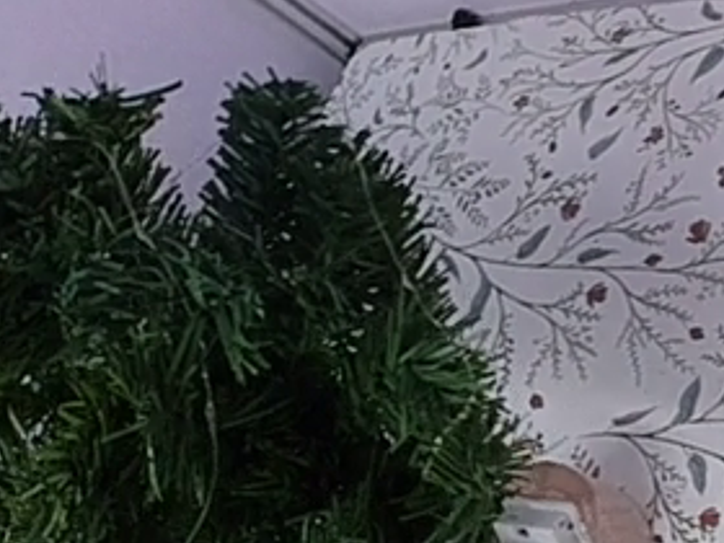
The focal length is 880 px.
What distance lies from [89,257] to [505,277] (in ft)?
1.30

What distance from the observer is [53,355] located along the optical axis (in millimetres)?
234

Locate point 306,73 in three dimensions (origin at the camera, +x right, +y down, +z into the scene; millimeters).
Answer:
(-63, -217, 955)

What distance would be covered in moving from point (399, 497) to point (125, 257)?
4.11 inches

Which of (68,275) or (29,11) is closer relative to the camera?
(68,275)

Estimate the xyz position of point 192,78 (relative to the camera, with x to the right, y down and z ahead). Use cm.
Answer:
(-17.5, -19.7, 88.5)

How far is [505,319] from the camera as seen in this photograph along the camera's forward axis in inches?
22.45

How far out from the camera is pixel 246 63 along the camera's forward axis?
0.92m

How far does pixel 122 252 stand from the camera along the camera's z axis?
22.7 cm

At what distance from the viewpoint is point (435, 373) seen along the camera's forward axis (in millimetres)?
257

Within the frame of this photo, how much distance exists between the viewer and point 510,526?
10.00 inches

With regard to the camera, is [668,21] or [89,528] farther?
[668,21]

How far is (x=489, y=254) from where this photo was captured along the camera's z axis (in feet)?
2.00

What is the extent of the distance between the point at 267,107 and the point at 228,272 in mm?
100

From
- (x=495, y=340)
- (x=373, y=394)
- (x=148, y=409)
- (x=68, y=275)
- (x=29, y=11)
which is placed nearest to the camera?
(x=148, y=409)

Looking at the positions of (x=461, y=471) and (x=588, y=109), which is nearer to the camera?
(x=461, y=471)

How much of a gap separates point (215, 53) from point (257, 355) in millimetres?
732

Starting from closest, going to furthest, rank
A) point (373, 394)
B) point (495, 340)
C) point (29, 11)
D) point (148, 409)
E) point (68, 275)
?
1. point (148, 409)
2. point (68, 275)
3. point (373, 394)
4. point (495, 340)
5. point (29, 11)

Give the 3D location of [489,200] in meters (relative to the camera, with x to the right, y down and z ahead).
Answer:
(0.093, -0.052, 0.637)

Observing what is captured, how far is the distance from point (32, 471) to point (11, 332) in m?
0.04

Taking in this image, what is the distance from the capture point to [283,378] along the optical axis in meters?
0.24

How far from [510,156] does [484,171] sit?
0.03 m

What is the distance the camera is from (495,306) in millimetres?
583
